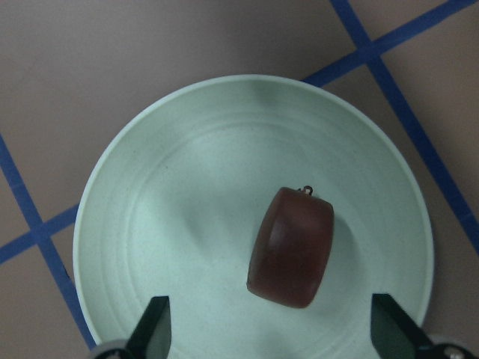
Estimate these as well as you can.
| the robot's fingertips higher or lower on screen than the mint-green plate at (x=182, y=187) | Lower. |
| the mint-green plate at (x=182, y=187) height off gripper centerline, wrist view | Up: 5 centimetres. |
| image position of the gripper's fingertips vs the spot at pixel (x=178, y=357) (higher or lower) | Higher. |
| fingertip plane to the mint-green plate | 6 centimetres. |
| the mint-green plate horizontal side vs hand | Left. |
